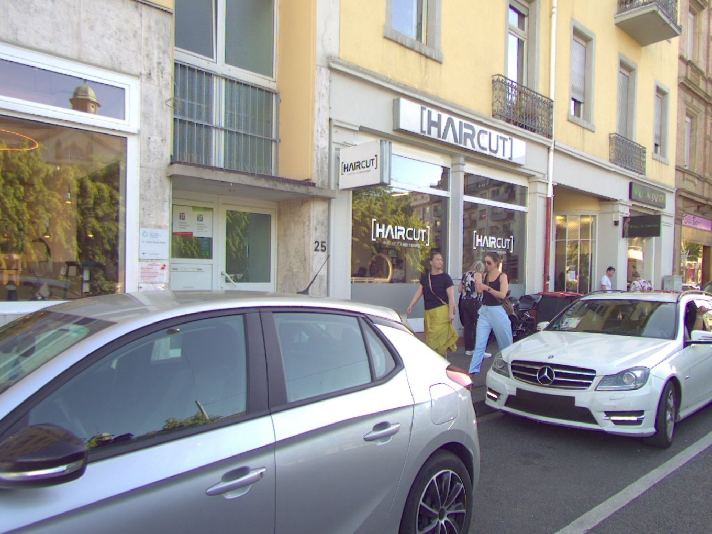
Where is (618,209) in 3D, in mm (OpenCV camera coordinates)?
(7654, -1613, 15484)

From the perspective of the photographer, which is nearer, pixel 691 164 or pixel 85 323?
pixel 85 323

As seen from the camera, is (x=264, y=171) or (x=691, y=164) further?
(x=691, y=164)

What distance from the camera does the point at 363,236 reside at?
15547 mm

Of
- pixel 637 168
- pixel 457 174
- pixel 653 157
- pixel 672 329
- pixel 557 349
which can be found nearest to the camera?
pixel 557 349

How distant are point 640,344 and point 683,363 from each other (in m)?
0.45

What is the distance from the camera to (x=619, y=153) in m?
15.0

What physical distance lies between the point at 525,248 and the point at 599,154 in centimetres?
376

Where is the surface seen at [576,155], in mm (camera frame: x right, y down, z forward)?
(5523, -2691, 13343)

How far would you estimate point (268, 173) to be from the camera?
27.5 ft

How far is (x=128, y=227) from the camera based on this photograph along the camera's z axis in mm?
5943

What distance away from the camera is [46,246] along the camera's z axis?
9.28m

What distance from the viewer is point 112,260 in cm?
690

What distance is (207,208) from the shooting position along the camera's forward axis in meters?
7.50

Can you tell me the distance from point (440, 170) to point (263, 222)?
12.1 ft

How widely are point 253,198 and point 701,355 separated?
6.07 metres

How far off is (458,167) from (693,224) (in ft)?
45.8

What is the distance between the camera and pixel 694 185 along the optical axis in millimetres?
19786

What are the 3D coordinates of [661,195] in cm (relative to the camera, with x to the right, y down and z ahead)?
(983, -222, 1715)

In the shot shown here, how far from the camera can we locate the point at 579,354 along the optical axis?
5121 millimetres

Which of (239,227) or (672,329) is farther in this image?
(239,227)

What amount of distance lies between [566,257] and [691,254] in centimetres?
531

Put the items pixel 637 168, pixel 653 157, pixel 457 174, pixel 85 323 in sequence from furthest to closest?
pixel 653 157 → pixel 637 168 → pixel 457 174 → pixel 85 323
